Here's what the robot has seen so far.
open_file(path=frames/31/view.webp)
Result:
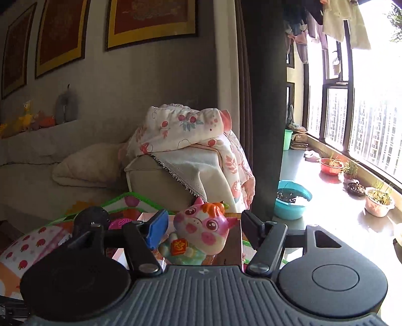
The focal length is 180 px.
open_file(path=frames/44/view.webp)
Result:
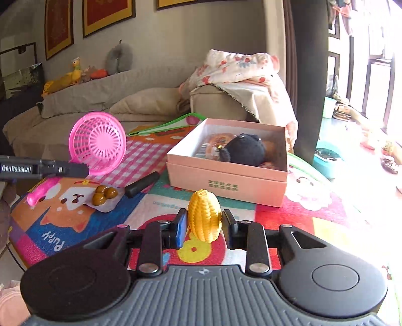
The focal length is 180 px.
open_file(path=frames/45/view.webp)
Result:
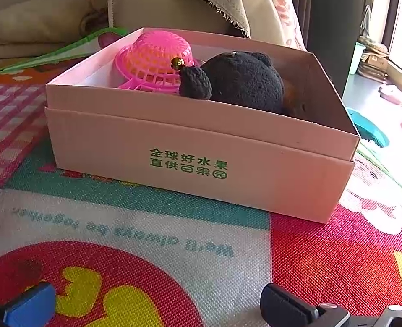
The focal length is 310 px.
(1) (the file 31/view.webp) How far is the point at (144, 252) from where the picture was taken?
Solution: 0.064 metres.
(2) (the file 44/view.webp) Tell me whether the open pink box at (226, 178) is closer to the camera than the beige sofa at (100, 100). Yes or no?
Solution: Yes.
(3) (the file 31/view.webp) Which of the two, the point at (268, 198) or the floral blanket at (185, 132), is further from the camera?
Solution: It's the point at (268, 198).
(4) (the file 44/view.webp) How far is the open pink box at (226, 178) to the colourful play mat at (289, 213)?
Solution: 0.117 metres
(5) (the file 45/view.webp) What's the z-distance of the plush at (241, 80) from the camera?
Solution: The plush at (241, 80) sits about 0.216 metres away.
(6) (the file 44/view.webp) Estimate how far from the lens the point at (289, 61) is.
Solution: Close to 0.733 metres.
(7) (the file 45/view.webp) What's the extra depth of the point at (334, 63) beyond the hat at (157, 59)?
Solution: It's 0.694 metres deeper.
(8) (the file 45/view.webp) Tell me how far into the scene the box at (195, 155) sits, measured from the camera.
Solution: Its depth is about 0.191 metres.
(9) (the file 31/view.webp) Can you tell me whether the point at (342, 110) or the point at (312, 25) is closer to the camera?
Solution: The point at (312, 25), I think.
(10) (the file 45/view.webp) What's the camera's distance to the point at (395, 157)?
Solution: The point at (395, 157) sits about 1.507 metres away.
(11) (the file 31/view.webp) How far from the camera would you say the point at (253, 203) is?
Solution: It's roughly 1.110 metres from the lens.
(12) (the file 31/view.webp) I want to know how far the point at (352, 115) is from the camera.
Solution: That's 1.851 metres.
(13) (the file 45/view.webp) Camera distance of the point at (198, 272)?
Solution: Roughly 0.161 metres from the viewpoint.
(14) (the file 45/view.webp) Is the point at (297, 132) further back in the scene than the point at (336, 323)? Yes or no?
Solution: Yes.
